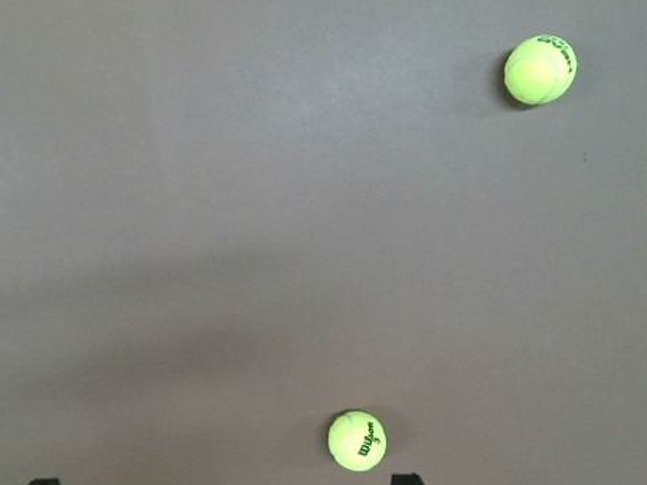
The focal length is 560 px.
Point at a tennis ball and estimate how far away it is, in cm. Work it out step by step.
Position in the image: (541, 69)
Edge pixels: (530, 38), (551, 101)
Size in the image = sqrt((551 - 530)^2 + (101 - 38)^2) = 66 px
True size: about 6.6 cm
Distance from the camera = focal length * true size / size in the image = 560 * 6.6 / 66 = 56.0 cm
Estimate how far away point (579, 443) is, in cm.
69.8
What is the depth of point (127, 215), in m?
0.653
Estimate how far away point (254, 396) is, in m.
0.697
